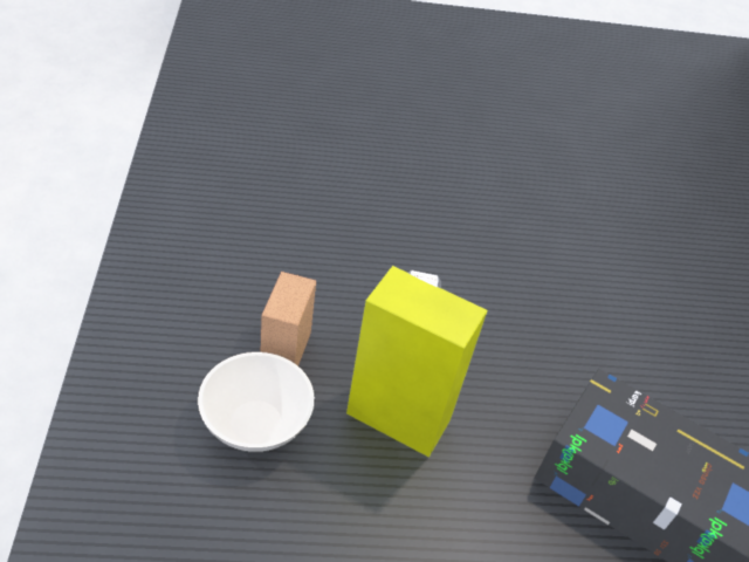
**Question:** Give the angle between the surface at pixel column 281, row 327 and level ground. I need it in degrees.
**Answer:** Roughly 89 deg

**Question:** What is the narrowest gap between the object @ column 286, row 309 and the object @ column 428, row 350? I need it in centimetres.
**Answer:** Roughly 6.3cm

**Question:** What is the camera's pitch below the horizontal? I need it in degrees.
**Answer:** Roughly 46 deg

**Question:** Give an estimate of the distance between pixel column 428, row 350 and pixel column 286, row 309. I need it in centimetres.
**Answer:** Roughly 15.3cm

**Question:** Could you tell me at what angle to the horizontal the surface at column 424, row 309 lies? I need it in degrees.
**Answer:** Roughly 0 deg

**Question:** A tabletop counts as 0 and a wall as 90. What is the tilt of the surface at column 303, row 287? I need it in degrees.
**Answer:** Roughly 0 deg

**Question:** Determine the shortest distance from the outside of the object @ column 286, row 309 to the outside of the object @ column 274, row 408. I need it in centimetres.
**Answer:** Roughly 1.1cm

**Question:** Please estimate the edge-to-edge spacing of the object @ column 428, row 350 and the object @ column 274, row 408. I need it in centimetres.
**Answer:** Roughly 3.4cm

